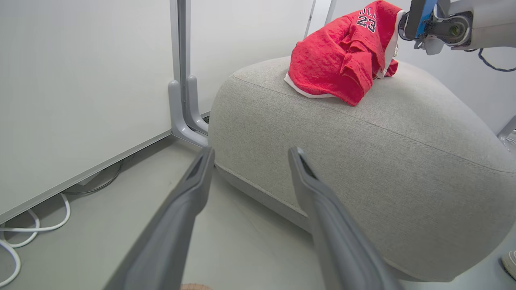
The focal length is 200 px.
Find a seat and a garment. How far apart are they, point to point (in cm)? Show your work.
Seat: pixel (413, 161), depth ≈ 27.2 cm
Garment: pixel (341, 57), depth ≈ 30.2 cm
Offset across the image ≈ 18.3 cm
Depth offset = 30.2 − 27.2 = 3.0 cm
Straight-line distance = √(offset across the image² + depth offset²) = √(18.3² + 3.0²) = 18.5 cm
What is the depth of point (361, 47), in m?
0.297
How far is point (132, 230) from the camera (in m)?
0.443
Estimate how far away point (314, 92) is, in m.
0.327
